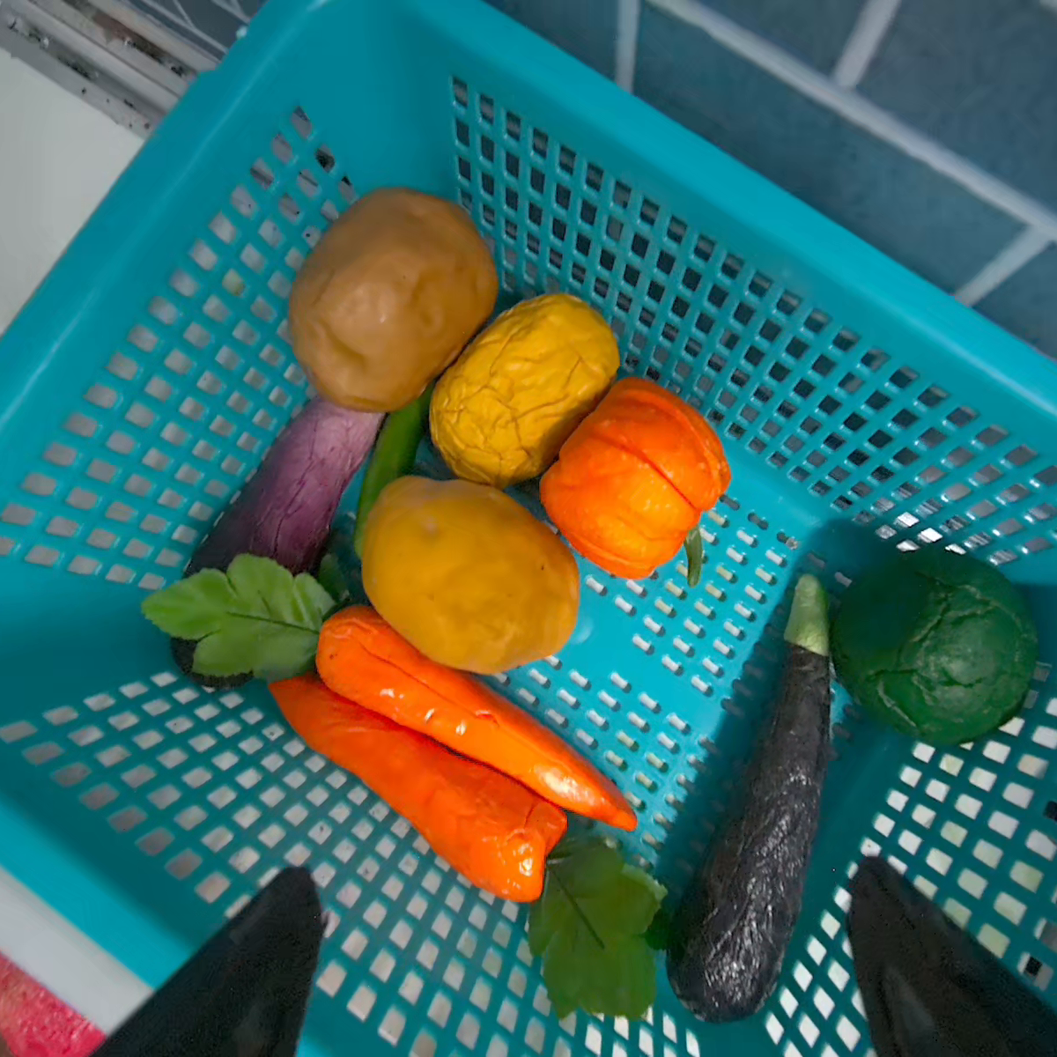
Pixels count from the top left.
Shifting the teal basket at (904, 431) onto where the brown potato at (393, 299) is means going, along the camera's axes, 0.18 m left, 0.04 m up and 0.00 m back.
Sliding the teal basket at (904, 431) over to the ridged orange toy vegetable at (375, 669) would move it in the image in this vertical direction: down.
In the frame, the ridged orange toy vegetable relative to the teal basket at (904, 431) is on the left.
